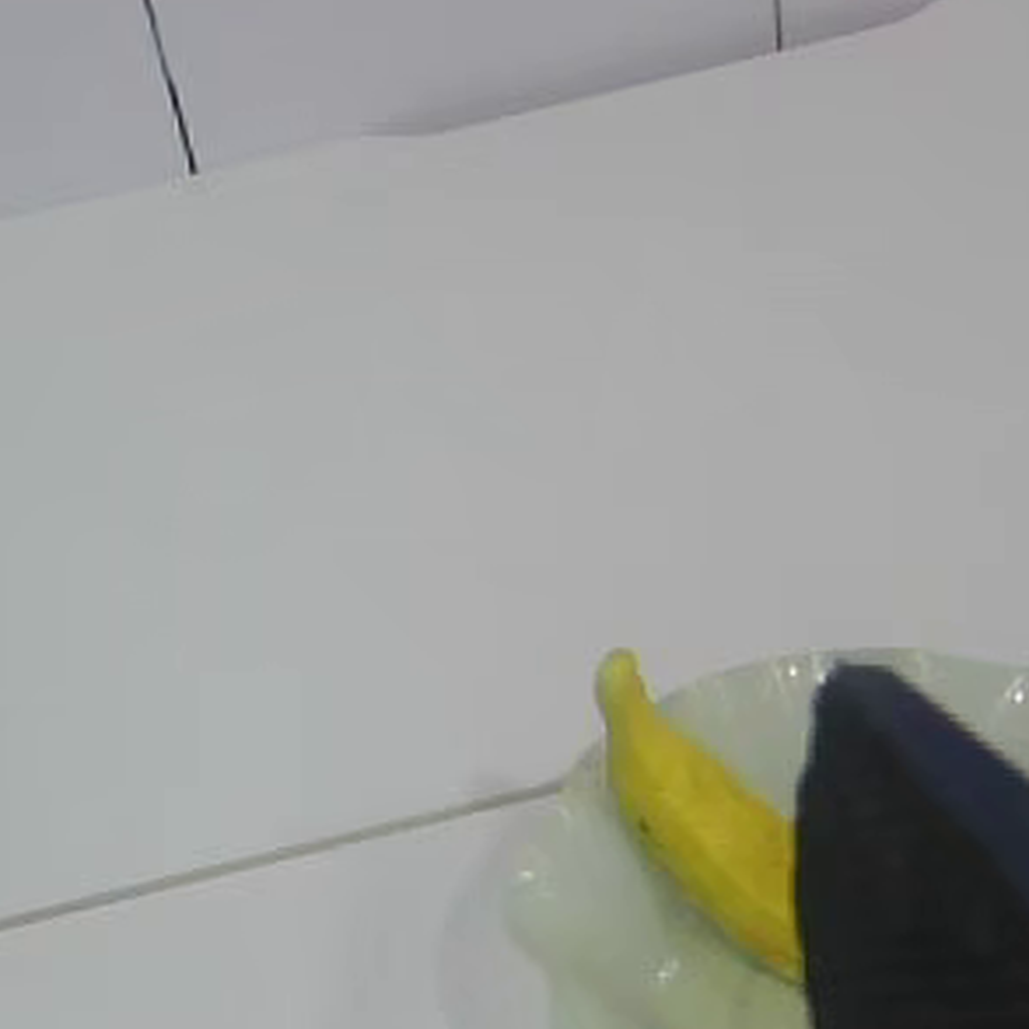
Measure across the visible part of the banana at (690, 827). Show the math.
True size ≈ 3.7 cm
Edges: (655, 861), (738, 782)
Apparent size = √((738 - 655)² + (861 - 782)²) = 115 px
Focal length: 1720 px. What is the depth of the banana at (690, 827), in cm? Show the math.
Depth = focal length × true size / apparent size = 1720 × 3.7 / 115 = 55.3 cm
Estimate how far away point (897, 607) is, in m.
0.687
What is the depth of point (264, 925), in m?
0.612
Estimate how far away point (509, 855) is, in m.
0.617
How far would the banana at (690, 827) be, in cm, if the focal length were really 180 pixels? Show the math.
Depth = focal length × true size / apparent size = 180 × 3.7 / 115 = 5.8 cm
